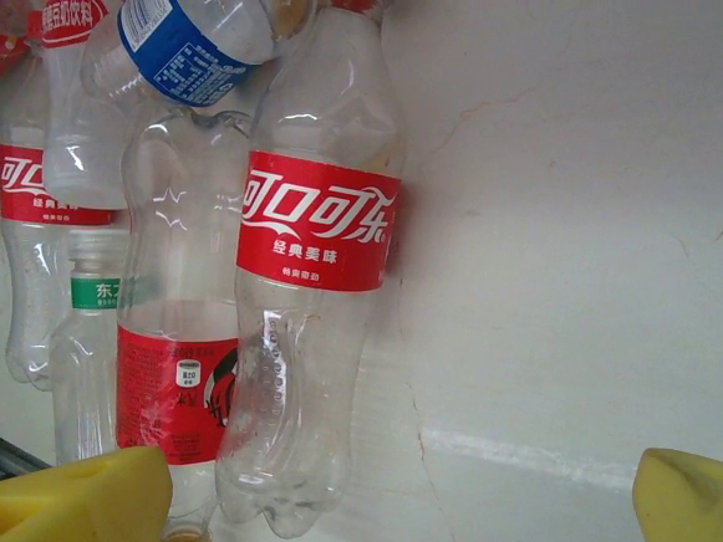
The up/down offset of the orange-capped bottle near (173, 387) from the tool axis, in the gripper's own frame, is 2.6 inches down.
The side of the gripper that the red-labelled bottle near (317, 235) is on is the left.
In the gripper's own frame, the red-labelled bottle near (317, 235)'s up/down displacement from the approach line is 0.5 inches up.
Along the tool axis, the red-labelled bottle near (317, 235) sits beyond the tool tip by 3.9 inches.
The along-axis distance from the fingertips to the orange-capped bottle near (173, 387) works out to 4.4 inches.
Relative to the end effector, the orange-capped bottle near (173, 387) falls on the left.
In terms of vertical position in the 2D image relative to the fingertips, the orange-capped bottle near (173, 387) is further up.
